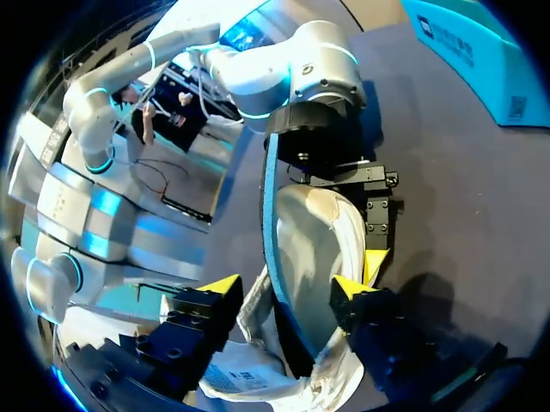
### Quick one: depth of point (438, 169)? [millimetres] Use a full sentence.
Seen from the camera, point (438, 169) lies at a depth of 156 millimetres.

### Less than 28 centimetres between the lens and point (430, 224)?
yes

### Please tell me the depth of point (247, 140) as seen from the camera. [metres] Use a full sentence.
The camera is separated from point (247, 140) by 0.505 metres.

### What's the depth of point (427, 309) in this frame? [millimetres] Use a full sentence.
The estimated depth of point (427, 309) from the camera is 120 millimetres.

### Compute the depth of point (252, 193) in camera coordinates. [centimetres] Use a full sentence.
In camera coordinates, point (252, 193) has a depth of 37.9 centimetres.

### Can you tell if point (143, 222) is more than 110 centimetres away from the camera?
no

